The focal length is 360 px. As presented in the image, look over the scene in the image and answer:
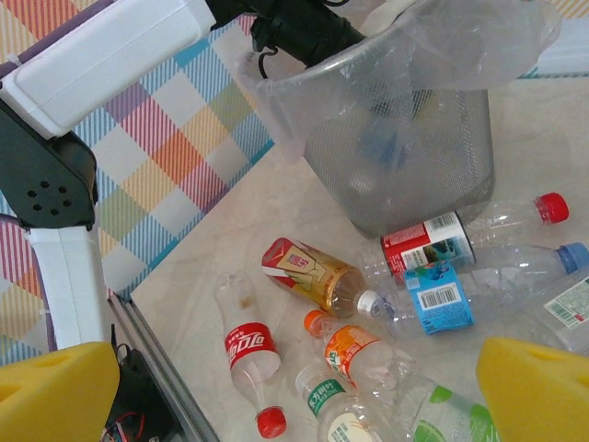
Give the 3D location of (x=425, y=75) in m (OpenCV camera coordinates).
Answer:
(0.115, -0.125, 0.305)

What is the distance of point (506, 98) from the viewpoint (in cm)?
57.7

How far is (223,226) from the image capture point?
0.746m

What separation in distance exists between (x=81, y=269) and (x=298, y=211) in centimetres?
36.9

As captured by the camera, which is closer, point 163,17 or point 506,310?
point 163,17

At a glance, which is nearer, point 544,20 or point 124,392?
point 544,20

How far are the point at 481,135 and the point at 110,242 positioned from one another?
2.314ft

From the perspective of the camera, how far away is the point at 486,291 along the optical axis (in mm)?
346

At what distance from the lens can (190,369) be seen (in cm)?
53.4

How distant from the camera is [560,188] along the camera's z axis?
1.407ft

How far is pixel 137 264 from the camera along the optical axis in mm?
807

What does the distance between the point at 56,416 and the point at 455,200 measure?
0.434m

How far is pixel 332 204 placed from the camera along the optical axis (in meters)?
0.619

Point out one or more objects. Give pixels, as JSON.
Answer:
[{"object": "filmy clear bag", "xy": [479, 37]}]

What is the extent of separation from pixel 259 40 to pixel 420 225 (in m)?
0.265

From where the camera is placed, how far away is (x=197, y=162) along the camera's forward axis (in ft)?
2.723

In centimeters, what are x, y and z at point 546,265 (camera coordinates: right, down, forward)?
(24.3, 4.1, 33.9)

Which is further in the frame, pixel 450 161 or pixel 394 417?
pixel 450 161
